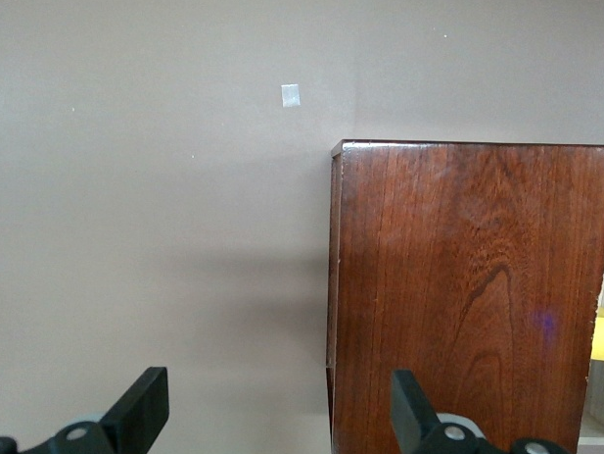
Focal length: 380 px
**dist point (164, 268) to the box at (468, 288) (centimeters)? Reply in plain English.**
Straight line: 42.8cm.

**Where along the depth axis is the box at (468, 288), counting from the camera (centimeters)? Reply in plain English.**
36.2cm from the camera.

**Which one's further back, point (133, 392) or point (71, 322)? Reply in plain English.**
My answer is point (71, 322).

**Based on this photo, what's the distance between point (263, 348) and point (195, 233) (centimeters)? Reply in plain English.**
approx 20.8cm

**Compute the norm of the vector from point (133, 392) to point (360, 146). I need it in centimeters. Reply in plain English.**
Just about 27.5cm.

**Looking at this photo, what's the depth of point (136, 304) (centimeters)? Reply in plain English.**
Somewhere near 58.7cm.

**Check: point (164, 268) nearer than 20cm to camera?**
no

